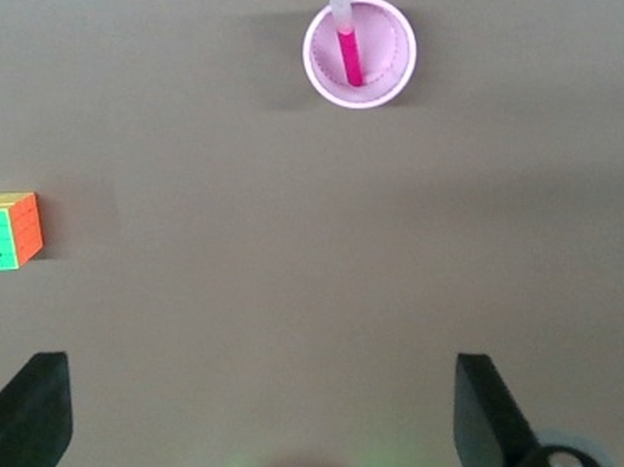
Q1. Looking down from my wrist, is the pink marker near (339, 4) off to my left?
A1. no

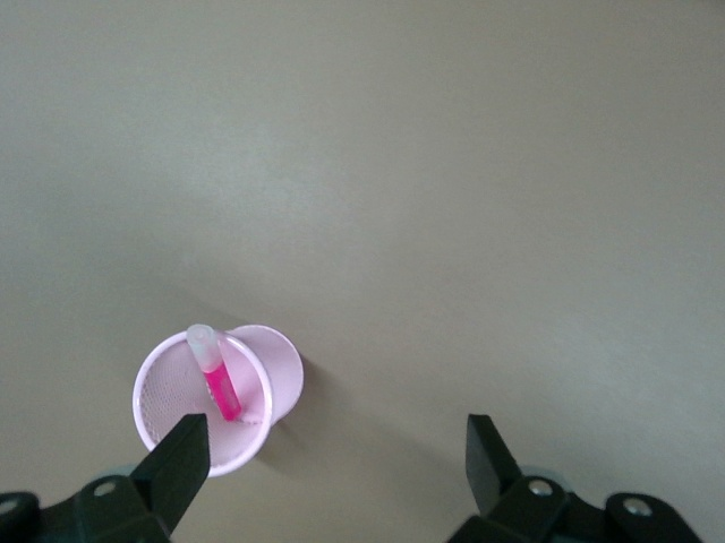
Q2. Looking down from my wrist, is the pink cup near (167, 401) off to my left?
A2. yes

